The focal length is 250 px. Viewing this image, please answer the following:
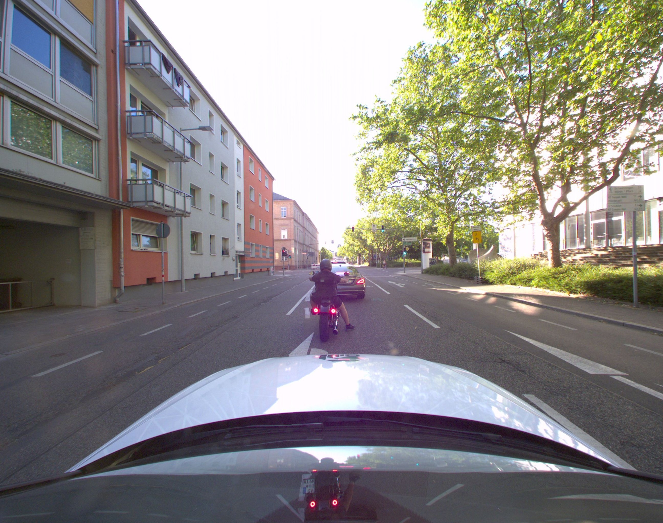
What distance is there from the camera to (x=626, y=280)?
25.9ft

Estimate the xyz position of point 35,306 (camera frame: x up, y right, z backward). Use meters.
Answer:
(-1.57, -10.38, -8.56)

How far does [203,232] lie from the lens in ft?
51.0

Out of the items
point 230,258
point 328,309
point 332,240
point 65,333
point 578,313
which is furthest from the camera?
point 332,240

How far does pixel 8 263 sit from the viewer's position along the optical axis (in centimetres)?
909

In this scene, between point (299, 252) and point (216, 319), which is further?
point (299, 252)

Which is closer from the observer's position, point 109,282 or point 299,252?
point 109,282

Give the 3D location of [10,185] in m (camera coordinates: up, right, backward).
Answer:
(1.86, -8.18, -6.23)

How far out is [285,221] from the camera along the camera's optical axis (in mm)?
48707

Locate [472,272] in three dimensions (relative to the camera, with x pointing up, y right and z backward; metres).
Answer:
(-0.83, 9.01, -16.43)

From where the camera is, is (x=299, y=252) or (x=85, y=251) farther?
(x=299, y=252)

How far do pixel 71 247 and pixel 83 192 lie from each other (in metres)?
2.85

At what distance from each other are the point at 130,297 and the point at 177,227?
4.29m

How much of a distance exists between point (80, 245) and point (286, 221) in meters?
40.3

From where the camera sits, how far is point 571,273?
32.8 feet

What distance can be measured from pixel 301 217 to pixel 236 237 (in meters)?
38.7

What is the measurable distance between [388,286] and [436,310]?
22.5ft

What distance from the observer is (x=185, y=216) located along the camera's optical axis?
40.7ft

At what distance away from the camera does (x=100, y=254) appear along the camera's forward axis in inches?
354

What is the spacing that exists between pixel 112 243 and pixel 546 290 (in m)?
17.6

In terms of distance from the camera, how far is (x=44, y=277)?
9053 mm

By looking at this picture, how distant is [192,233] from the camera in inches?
605

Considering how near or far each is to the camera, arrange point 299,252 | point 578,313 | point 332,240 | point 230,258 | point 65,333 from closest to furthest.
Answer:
point 65,333 → point 578,313 → point 230,258 → point 332,240 → point 299,252
